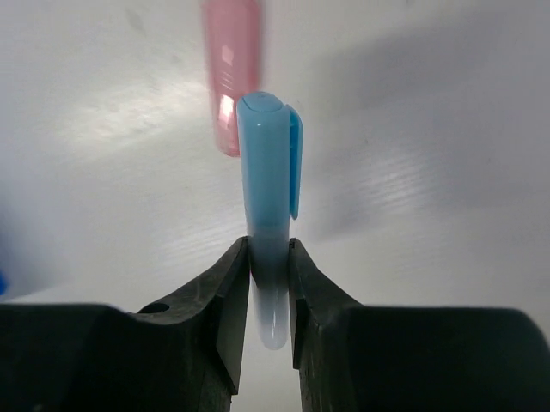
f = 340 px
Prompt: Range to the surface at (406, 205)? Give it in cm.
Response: 22.7

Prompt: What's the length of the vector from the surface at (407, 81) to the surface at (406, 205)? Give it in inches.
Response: 3.1

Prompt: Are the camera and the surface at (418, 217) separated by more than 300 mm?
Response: nope

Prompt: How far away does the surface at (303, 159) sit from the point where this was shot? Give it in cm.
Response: 21.6

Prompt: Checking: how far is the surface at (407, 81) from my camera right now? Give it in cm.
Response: 19.6

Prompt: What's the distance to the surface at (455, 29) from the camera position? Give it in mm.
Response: 184

